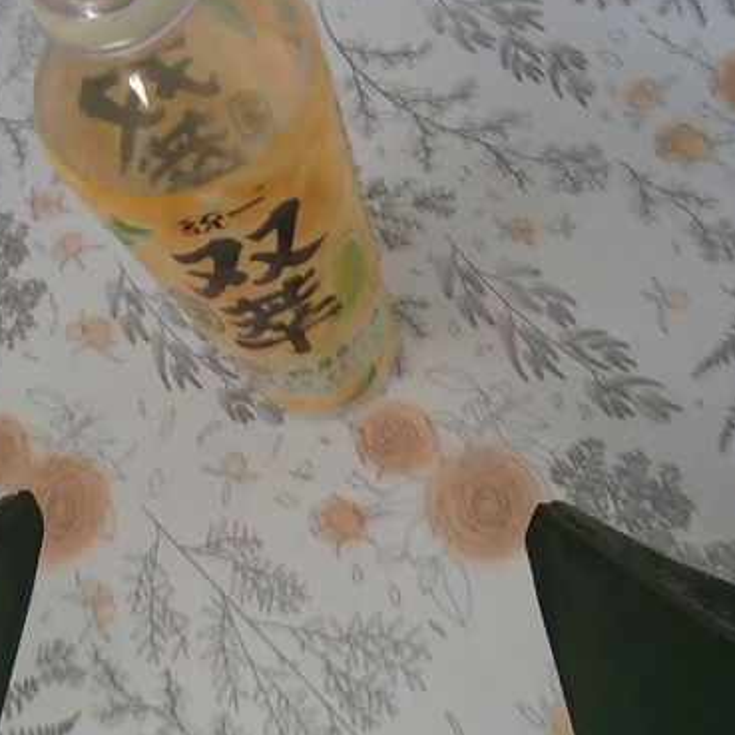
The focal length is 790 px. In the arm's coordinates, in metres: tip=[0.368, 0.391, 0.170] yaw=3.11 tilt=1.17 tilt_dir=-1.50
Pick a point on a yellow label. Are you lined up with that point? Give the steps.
Yellow label: pixel (232, 222)
Spot straight below the gripper: (382, 582)
Offset right in the image ~ -0.010 m
Offset up in the image ~ 0.061 m
Image right, in the arm's axes = (cos(yaw), sin(yaw)) = (cos(3.11), sin(3.11)) = (-1.000, 0.032)
Image up, in the arm's axes = (-sin(yaw), cos(yaw)) = (-0.032, -1.000)
Move = offset right * image right + offset up * image up = -0.010 * (-1.000, 0.032) + 0.061 * (-0.032, -1.000) = (0.008, -0.061) m
New position = tip + move = (0.368, 0.391) + (0.008, -0.061) = (0.376, 0.330) m
Distance to move = sqrt(0.008**2 + (-0.061)**2) = 0.062 m
Lined up (within 0.02 m)? 0.062 >= 0.02, so no
